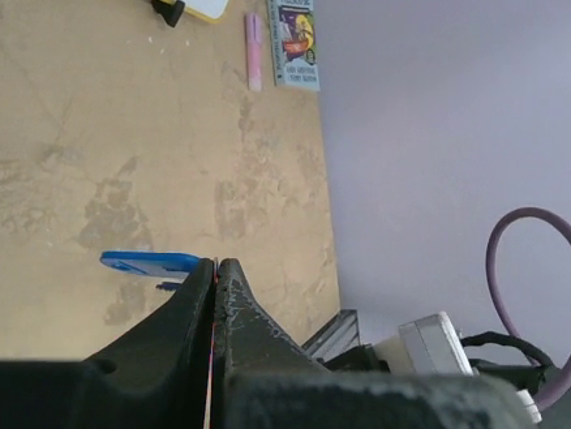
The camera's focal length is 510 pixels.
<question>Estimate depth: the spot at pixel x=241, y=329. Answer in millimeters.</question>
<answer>91 mm.</answer>
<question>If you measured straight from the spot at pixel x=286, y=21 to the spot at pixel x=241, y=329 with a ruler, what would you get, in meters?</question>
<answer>0.816 m.</answer>
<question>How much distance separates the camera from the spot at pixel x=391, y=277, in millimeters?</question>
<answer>1040 mm.</answer>
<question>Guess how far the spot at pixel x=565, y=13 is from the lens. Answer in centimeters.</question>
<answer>84.0 cm.</answer>
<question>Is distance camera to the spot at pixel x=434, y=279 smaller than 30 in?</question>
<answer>Nope.</answer>
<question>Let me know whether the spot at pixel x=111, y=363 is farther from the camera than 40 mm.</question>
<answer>Yep.</answer>
